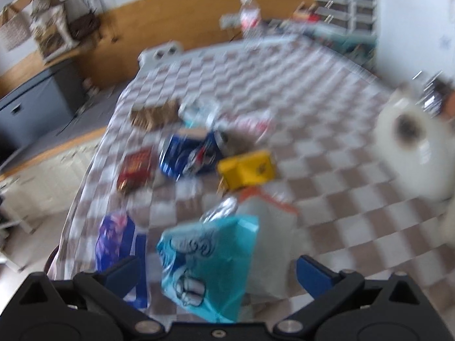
the yellow box - width	0.031 metres
less depth (the yellow box vs the blue wrapper at [205, 259])	the blue wrapper
longest side of the crushed blue can	0.094 metres
the yellow box overall length	0.053 metres
the crushed blue can depth from viewpoint	0.334 metres
